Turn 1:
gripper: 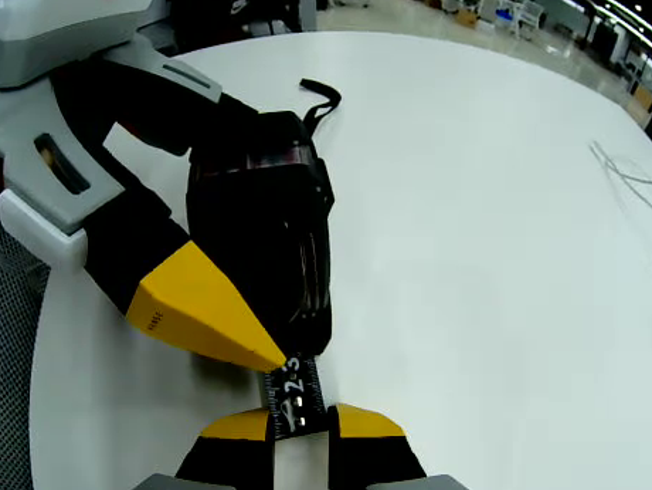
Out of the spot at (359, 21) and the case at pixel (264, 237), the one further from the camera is the spot at (359, 21).
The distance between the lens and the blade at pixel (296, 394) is 10.6 cm.
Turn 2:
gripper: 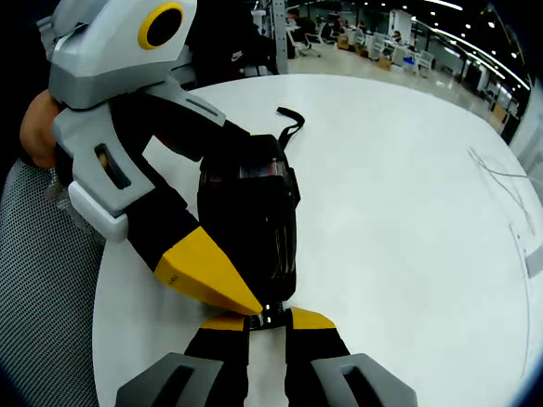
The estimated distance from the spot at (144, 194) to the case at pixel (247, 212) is 4.6 cm.
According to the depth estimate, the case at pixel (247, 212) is 8.8 cm from the camera.
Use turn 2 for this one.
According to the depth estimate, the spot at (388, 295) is 12.1 cm from the camera.
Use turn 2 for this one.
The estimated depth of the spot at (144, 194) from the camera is 6.7 cm.
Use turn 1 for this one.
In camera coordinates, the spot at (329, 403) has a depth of 12.4 cm.
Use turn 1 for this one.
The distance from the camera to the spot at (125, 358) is 12.8 cm.
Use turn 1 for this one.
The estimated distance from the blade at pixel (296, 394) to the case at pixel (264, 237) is 6.2 cm.
